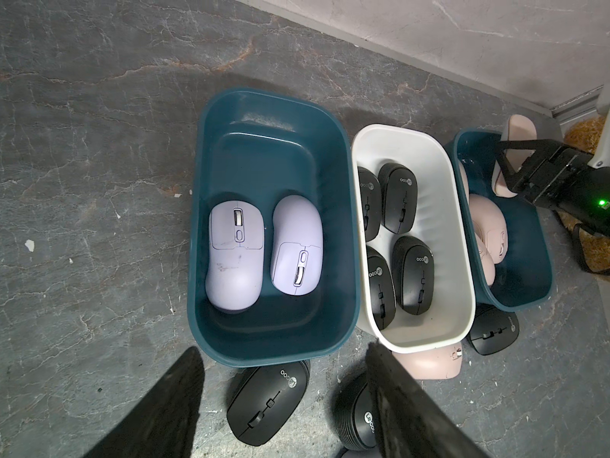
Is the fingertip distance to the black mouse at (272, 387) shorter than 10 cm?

No

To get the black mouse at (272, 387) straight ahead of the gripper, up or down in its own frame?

Down

